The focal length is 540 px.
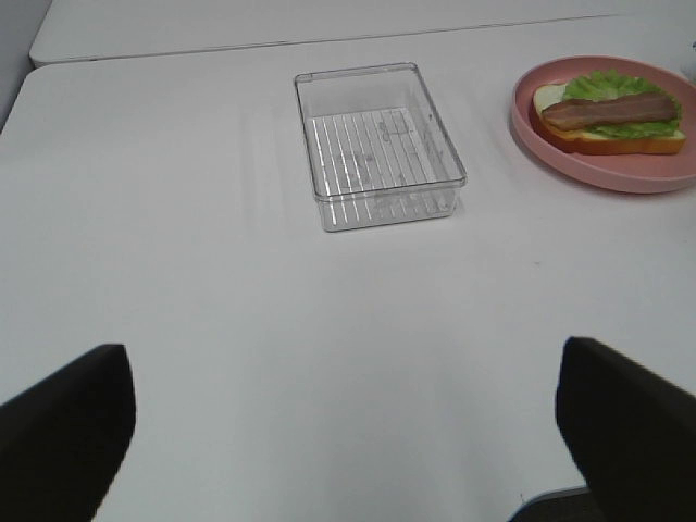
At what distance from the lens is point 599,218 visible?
495 mm

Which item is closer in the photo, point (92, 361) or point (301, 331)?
point (92, 361)

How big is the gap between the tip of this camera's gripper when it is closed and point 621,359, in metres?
0.057

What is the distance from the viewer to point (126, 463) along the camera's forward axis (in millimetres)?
353

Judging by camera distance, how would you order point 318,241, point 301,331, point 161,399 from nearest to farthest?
point 161,399, point 301,331, point 318,241

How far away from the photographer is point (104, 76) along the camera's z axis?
65.3 centimetres

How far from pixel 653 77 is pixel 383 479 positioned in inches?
20.56

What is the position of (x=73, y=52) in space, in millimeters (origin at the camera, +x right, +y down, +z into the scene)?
(-345, -234, 686)

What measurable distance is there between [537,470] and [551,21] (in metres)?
0.606

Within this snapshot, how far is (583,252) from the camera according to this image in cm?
46.8

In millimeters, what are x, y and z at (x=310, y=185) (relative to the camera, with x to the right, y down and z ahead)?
(-35, -51, 528)

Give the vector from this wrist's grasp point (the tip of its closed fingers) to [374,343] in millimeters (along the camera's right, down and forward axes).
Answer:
(22, 50, 290)

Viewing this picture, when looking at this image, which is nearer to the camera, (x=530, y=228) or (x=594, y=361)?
(x=594, y=361)

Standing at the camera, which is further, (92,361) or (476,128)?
(476,128)

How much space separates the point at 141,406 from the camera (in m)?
0.379

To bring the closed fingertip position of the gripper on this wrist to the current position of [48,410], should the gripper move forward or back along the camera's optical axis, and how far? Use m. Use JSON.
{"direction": "back", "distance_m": 0.032}

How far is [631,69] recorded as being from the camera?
1.995 feet

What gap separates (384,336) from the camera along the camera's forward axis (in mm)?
414

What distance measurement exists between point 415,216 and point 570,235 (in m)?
0.137

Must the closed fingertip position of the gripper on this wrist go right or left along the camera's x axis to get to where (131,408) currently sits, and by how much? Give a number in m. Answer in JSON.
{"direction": "left", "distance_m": 0.047}

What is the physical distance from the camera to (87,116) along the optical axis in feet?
1.971

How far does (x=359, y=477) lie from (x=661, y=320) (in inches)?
10.43

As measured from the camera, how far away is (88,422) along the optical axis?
100 mm

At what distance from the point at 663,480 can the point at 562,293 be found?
0.375 m

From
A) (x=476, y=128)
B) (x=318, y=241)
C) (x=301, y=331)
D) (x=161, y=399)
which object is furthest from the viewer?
(x=476, y=128)

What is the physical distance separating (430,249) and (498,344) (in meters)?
0.103

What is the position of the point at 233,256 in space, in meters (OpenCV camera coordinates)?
(-0.098, 0.017, 0.469)
